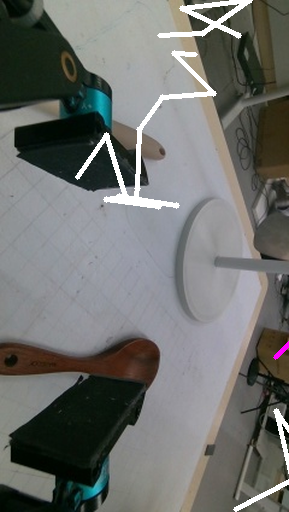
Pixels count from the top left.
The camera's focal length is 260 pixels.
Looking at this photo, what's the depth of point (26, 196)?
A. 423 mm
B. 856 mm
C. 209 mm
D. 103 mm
C
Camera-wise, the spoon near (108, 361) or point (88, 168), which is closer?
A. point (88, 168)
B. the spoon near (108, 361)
A
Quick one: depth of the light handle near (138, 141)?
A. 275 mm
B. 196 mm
A
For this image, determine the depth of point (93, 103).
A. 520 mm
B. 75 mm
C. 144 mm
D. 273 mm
B
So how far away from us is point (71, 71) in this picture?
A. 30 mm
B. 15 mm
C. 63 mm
C
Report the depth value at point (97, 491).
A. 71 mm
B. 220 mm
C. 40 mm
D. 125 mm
A
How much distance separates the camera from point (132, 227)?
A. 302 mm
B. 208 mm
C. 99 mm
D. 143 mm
A
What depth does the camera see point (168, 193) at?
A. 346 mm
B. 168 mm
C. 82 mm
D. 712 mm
A
